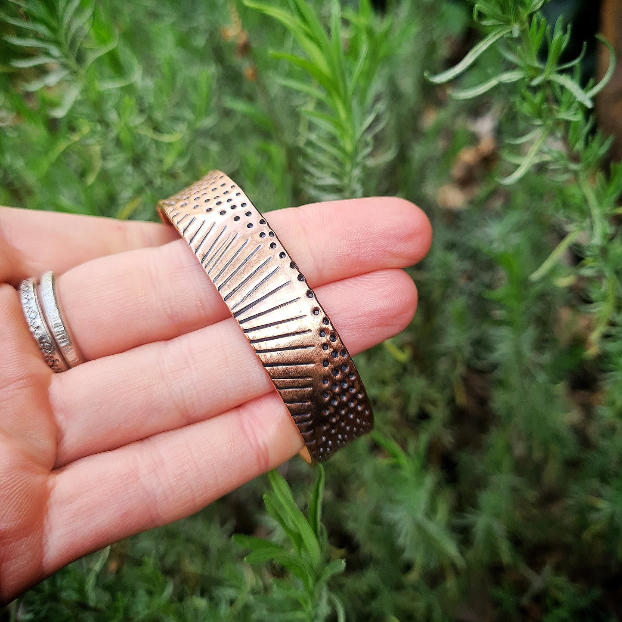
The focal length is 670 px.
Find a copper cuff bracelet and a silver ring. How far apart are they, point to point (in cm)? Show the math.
Copper cuff bracelet: at (275, 312), depth ≈ 13.2 cm
Silver ring: at (57, 321), depth ≈ 14.2 cm
Offset in the image plane ≈ 4.7 cm
Depth offset = 14.2 - 13.2 = 1.0 cm
Straight-line distance = √(offset in the image plane² + depth offset²) = √(4.7² + 1.0²) = 4.8 cm
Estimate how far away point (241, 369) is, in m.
0.140
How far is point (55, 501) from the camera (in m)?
0.128
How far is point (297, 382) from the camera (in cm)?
13.1
